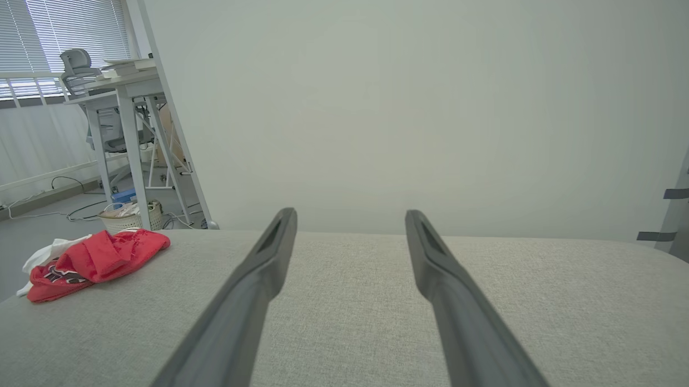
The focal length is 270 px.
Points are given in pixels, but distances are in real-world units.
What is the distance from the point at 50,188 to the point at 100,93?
1671mm

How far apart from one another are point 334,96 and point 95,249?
0.519 m

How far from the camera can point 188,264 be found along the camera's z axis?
45.0 centimetres

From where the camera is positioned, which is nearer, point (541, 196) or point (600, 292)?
point (600, 292)

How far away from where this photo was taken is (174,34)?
684mm

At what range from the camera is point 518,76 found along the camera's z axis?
48.5 centimetres

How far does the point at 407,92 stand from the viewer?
0.559m

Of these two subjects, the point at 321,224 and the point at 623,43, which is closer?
the point at 623,43

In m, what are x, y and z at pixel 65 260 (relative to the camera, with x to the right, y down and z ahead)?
(-0.423, 0.101, 0.391)

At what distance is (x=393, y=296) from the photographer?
332mm

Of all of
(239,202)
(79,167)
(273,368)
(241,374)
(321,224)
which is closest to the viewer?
(241,374)

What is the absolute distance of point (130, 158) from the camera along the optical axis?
3.728 feet

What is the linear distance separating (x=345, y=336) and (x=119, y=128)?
280.9cm

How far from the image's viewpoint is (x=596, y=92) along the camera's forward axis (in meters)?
0.455

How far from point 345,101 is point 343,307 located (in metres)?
0.448

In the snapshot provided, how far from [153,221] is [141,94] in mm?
697

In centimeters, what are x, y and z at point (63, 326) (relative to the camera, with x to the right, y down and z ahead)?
(-37.4, 17.7, 33.9)

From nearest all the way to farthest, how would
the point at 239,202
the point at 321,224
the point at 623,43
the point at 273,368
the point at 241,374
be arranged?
the point at 241,374
the point at 273,368
the point at 623,43
the point at 321,224
the point at 239,202

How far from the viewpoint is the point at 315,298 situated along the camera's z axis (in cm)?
34.0

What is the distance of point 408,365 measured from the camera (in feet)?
0.816

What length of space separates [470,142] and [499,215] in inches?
6.99

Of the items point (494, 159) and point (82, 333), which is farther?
point (494, 159)

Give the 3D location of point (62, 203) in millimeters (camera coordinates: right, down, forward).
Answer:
(-2469, 88, 2252)
